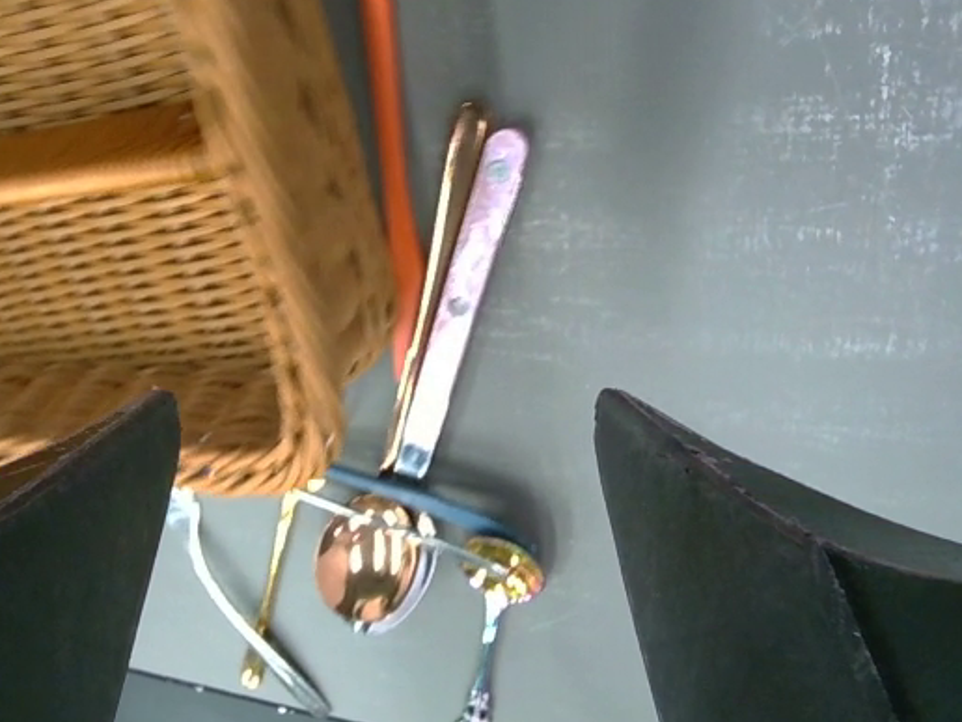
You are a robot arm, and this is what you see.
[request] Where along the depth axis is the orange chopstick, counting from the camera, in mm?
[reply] Depth: 203 millimetres.
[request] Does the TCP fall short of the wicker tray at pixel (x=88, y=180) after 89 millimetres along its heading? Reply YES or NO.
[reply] NO
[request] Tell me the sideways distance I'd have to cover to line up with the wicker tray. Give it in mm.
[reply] 78 millimetres to the left or so.
